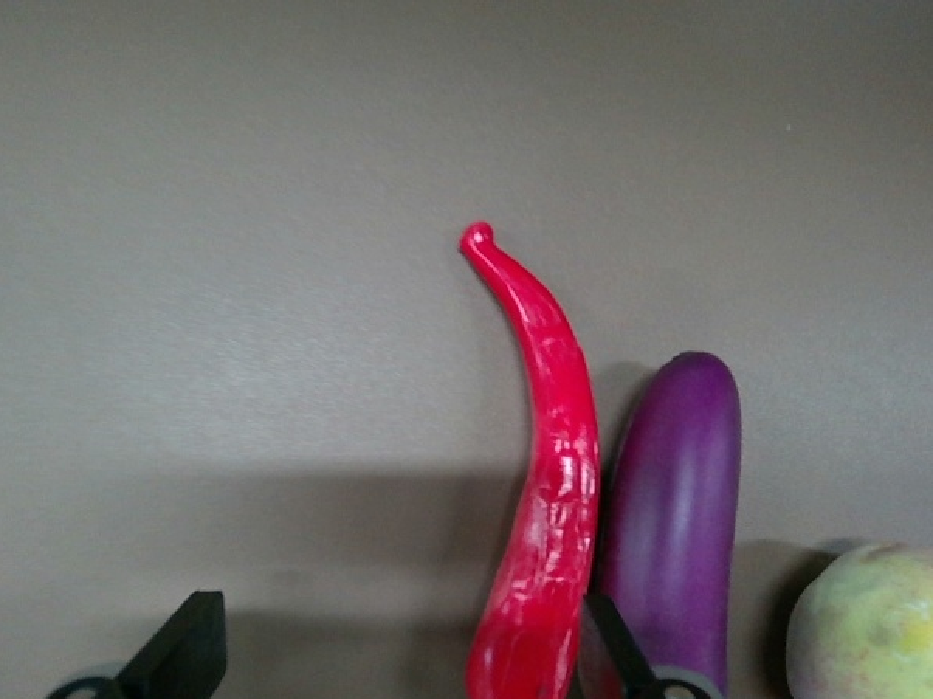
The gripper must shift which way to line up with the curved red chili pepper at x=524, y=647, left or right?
Right.

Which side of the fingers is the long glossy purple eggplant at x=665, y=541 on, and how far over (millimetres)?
Right 79 mm.

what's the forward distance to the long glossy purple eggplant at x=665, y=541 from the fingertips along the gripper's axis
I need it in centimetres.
Roughly 2 cm.

